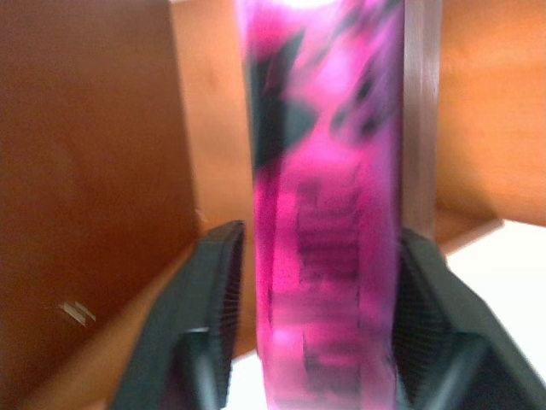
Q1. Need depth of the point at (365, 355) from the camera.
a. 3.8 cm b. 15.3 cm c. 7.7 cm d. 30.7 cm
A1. c

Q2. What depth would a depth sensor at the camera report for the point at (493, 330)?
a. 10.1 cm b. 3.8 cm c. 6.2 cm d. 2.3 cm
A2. c

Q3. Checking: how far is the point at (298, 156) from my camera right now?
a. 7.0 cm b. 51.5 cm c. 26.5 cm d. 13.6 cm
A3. a

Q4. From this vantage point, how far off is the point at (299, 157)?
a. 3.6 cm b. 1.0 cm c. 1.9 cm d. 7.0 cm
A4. d

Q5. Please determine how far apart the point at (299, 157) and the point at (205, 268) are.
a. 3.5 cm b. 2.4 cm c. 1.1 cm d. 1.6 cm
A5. a

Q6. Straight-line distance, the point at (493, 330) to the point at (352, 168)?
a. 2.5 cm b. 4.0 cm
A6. b

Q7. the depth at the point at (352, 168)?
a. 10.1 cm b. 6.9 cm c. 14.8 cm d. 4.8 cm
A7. b

